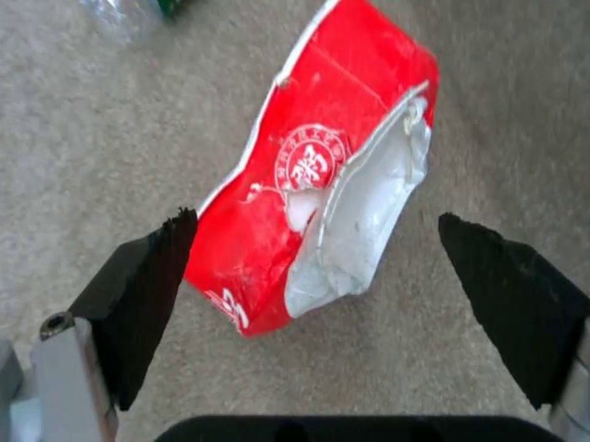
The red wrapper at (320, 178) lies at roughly 16.5cm from the camera.
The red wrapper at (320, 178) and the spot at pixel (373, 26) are 7.5cm apart.
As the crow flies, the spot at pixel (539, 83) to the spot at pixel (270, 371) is 23.1cm.
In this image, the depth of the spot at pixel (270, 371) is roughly 19.0cm.
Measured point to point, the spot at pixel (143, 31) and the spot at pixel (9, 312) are 17.3cm apart.
